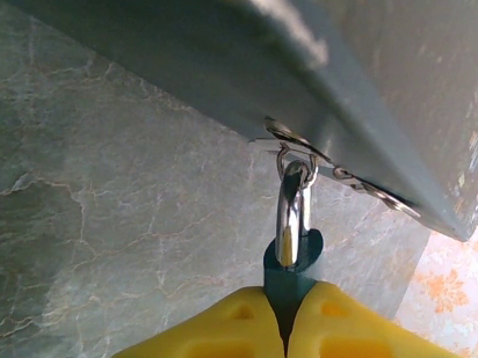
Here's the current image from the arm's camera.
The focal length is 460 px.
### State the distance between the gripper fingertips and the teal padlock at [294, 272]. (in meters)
0.013 m

